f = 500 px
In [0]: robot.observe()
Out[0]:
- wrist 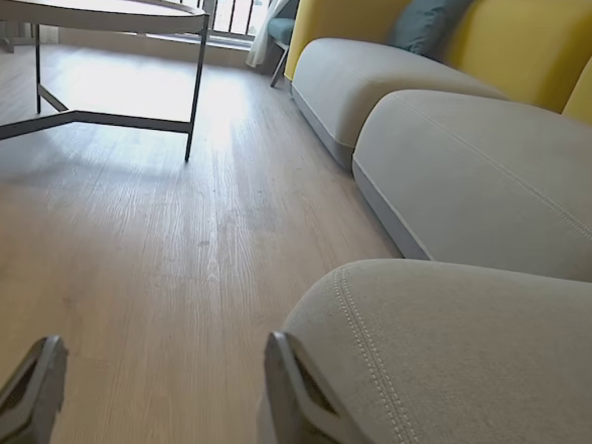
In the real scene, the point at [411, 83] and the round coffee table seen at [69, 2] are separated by 1.11 m, point to point.
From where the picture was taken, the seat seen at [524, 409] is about 0.37 m away.
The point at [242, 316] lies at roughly 0.98 m from the camera.
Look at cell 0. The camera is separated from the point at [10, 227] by 1.08 m.
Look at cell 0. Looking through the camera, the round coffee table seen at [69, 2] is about 1.31 m away.
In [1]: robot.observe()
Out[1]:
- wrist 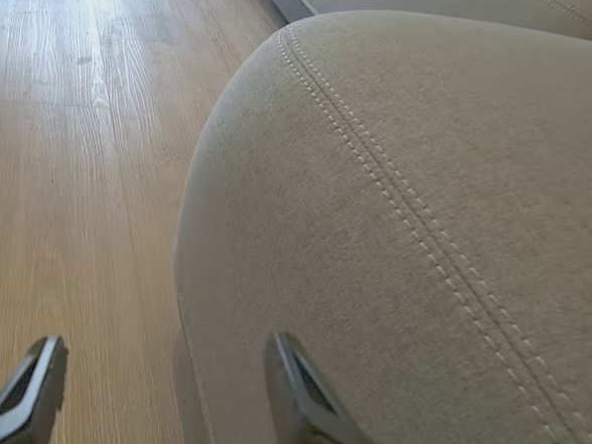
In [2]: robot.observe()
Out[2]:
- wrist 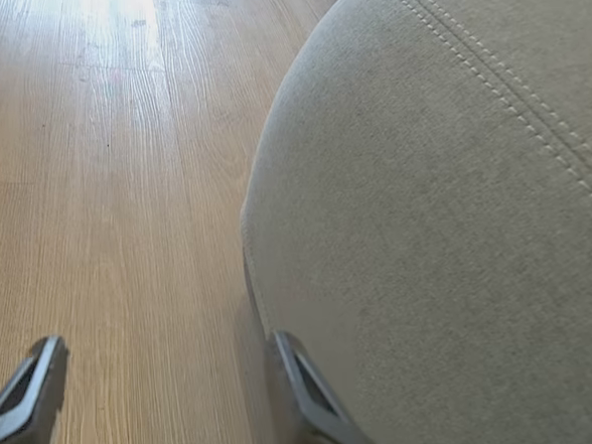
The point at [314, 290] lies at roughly 0.31 m from the camera.
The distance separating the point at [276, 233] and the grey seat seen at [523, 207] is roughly 0.18 m.
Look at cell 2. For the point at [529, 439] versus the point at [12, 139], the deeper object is the point at [12, 139].
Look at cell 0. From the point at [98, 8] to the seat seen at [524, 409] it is 1.30 m.
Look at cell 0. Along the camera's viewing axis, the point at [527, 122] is 1.32 m out.
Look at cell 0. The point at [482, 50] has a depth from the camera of 2.24 m.
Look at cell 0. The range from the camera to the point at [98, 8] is 1.27 m.
